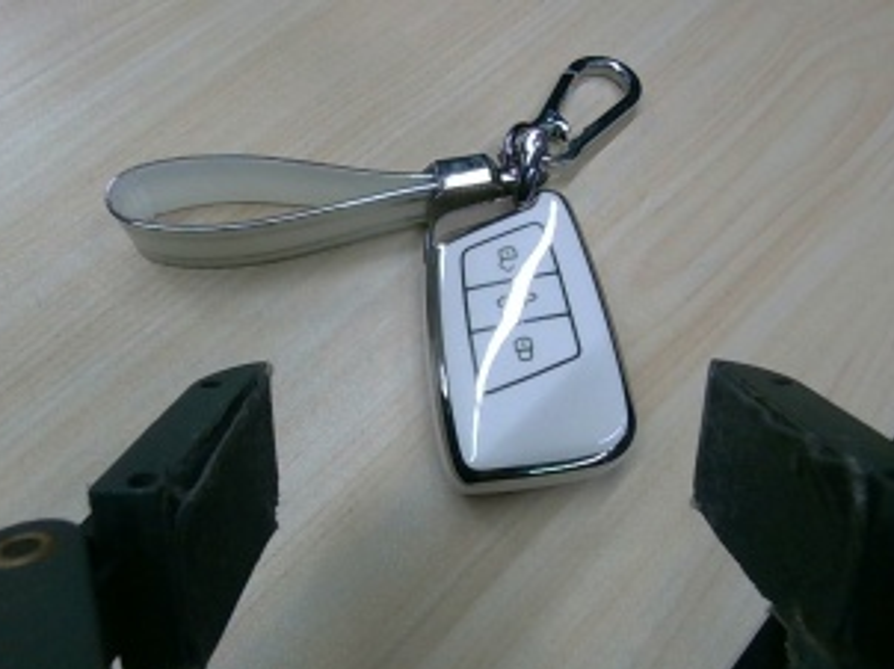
Would the key fob at x=537, y=409 make it through a 0.6 inches-wide passage?
No
How long would the key fob at x=537, y=409 be if I held it up to a ruler, in inches? Answer in a sentence.
The object referred to as the key fob at x=537, y=409 is roughly 2 inches long.
So how far away from us is the key fob at x=537, y=409 in this picture, in inches? Answer in a sentence.
In this image, the depth of the key fob at x=537, y=409 is roughly 5 inches.
